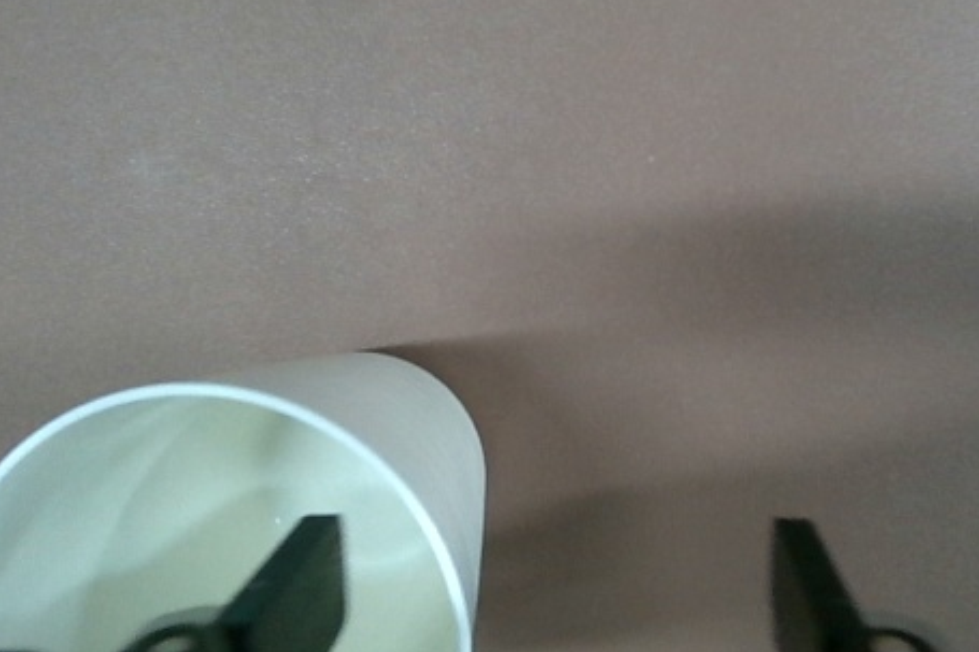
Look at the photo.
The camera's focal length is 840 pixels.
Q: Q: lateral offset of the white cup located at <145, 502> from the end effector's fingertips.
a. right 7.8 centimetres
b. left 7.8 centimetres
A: b
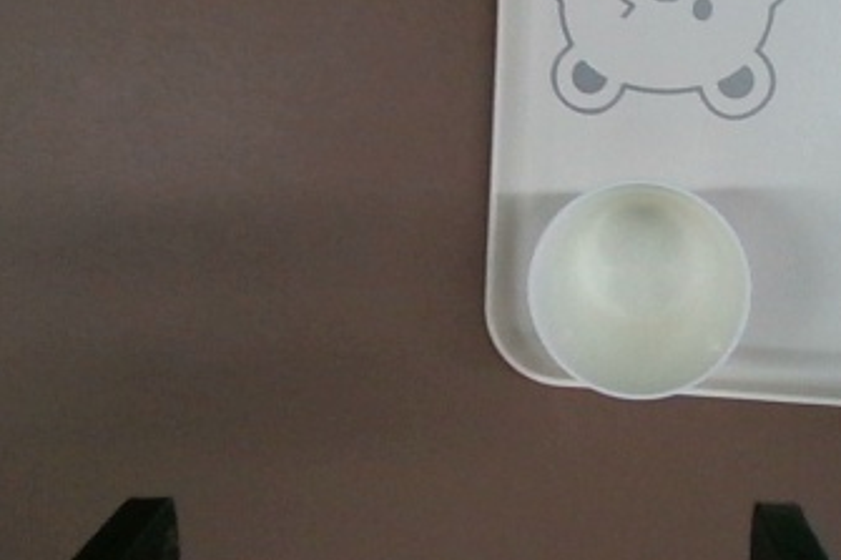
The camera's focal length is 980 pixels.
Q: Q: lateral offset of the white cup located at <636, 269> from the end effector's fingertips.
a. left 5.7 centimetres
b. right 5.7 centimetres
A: b
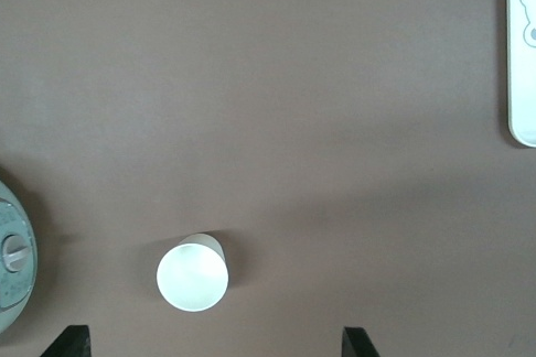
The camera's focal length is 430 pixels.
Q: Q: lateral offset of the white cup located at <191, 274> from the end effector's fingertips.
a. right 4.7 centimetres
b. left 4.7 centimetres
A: b
